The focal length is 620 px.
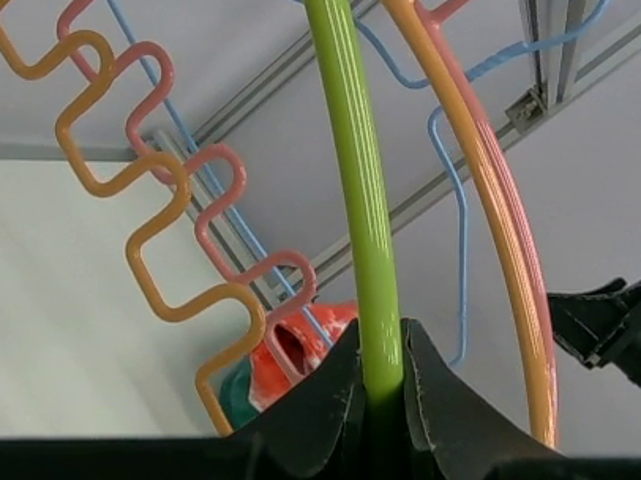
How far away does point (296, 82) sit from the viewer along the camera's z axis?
985mm

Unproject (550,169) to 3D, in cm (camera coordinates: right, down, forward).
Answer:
(32.7, -10.0, 85.4)

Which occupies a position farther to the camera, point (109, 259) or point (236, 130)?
point (236, 130)

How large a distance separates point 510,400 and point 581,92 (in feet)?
1.550

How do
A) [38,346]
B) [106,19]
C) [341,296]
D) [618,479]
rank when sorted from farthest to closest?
[341,296] > [106,19] > [38,346] > [618,479]

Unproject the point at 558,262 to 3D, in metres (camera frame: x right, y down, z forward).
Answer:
(0.344, 0.033, 0.864)

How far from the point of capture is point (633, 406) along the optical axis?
0.869 metres

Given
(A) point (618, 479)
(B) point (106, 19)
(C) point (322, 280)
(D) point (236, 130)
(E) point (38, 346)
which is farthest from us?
(D) point (236, 130)

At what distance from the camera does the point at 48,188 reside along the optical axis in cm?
70.5

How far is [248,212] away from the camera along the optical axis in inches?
40.90

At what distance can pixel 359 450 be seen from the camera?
0.279 ft

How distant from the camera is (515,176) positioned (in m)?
0.874

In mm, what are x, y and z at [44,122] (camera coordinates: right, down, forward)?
(-310, -133, 731)

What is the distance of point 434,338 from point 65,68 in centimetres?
62.3

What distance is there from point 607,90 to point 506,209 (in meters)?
0.762

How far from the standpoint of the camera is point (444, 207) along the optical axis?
0.928 metres

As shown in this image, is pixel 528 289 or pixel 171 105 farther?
pixel 171 105

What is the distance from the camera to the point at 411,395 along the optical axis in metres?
0.095

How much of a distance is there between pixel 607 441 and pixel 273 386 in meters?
0.561

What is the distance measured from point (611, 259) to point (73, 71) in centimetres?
72.0

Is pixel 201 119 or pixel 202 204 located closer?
pixel 202 204

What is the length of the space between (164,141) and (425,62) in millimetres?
790

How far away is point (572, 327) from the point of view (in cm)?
55.2
